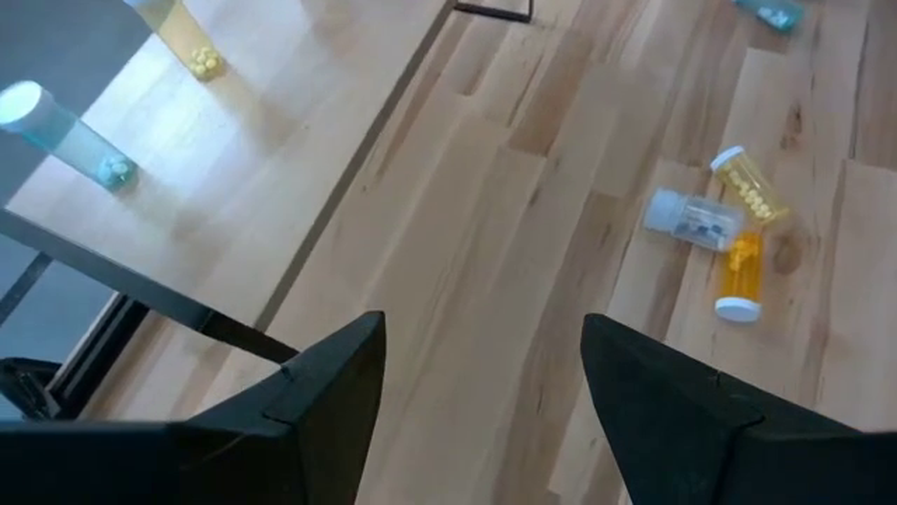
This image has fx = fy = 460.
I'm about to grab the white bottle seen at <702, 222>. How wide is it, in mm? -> about 33 mm
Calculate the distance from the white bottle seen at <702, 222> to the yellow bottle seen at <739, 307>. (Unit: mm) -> about 70 mm
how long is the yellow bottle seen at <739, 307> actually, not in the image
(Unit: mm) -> about 62 mm
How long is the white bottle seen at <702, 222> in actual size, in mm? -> about 66 mm
